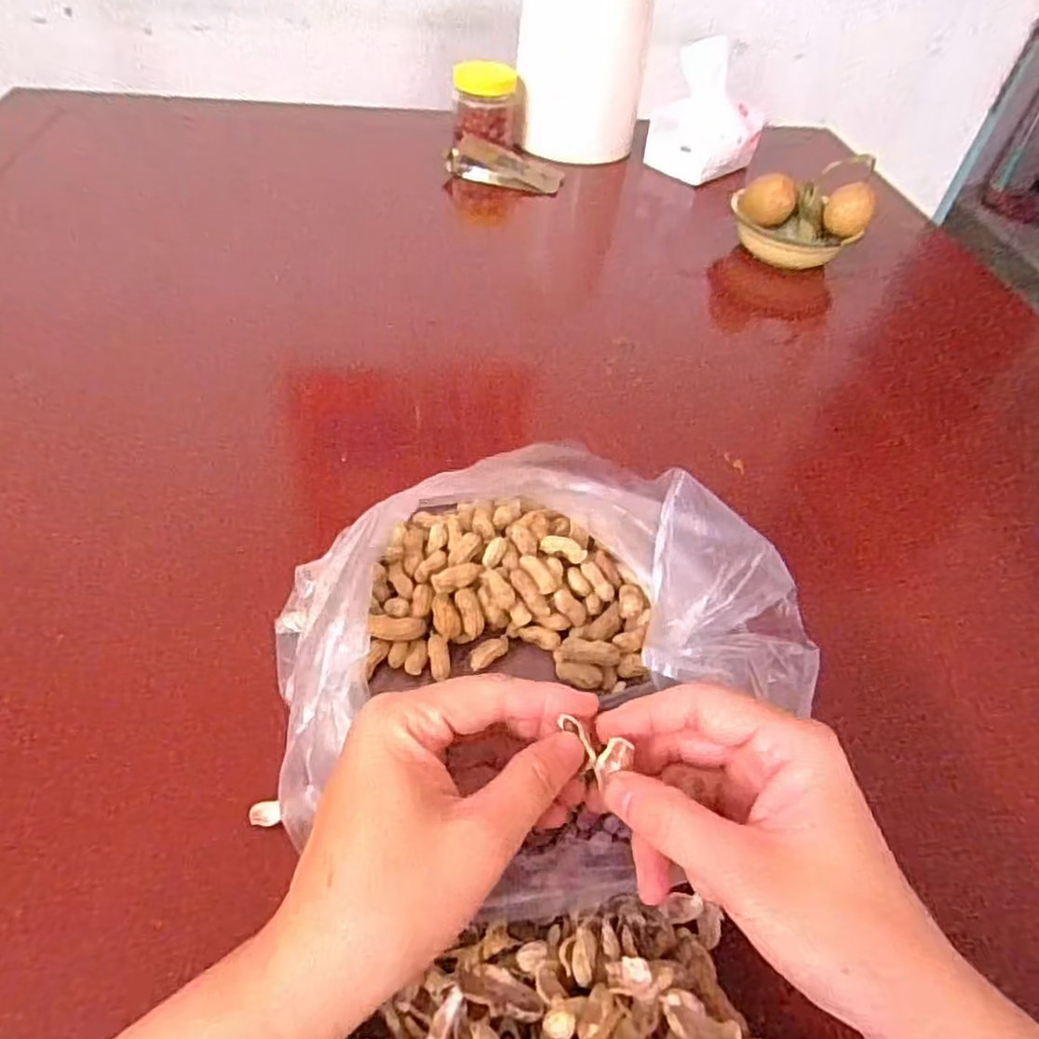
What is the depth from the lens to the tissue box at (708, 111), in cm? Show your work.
Edge pixels: (704, 38), (704, 184)
Physical size parallel to the image plane ≈ 17.8 cm
Size in pixels = 184 - 38 = 146 px
Focal length ≈ 660 px
Depth = focal length · physical size / size in pixels = 660 · 17.8 / 146 = 80.5 cm
